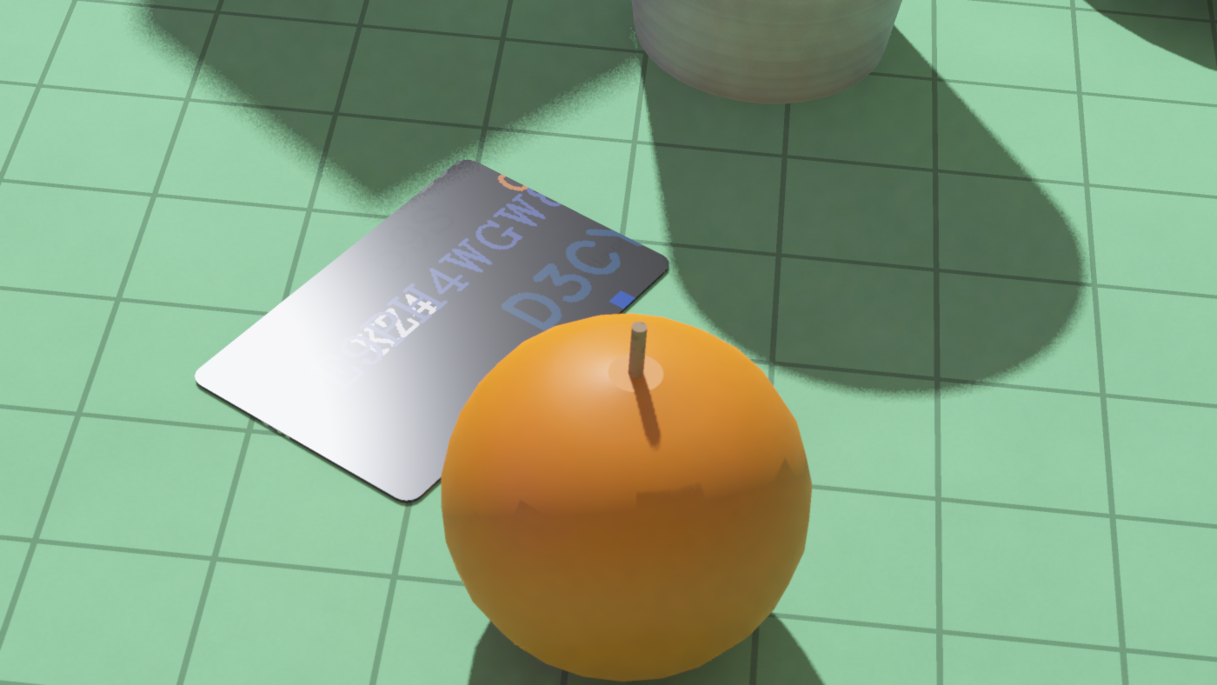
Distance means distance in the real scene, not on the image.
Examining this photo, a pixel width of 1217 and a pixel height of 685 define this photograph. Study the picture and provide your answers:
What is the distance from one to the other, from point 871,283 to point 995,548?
2.89 inches

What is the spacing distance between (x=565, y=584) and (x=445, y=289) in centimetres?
11.7

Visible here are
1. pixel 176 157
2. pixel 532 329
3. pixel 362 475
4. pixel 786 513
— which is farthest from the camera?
pixel 176 157

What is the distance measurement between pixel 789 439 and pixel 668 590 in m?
0.034

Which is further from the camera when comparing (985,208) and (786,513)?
(985,208)

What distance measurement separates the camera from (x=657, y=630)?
0.403 m

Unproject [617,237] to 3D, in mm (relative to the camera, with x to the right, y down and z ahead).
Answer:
(2, -21, 517)

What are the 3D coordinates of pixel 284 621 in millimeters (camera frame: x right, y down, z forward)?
(-56, 49, 440)

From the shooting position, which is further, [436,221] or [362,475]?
[436,221]

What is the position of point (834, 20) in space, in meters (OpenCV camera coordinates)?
(0.048, -0.068, 0.537)

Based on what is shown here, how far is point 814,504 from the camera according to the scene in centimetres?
46.6

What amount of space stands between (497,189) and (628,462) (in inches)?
5.57

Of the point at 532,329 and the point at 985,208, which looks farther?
the point at 985,208

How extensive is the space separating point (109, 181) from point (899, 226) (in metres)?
0.164

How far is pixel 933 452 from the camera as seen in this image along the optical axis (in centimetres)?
47.8

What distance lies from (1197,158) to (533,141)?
0.472ft

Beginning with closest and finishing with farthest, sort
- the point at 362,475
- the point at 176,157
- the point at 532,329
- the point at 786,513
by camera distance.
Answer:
the point at 786,513, the point at 362,475, the point at 532,329, the point at 176,157

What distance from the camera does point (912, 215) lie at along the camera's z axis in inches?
20.81

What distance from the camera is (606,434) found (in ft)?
1.308

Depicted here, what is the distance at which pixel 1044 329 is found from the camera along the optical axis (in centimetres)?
50.4

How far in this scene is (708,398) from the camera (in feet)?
1.330

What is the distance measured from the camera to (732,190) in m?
0.531

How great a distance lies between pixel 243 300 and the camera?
49.9cm
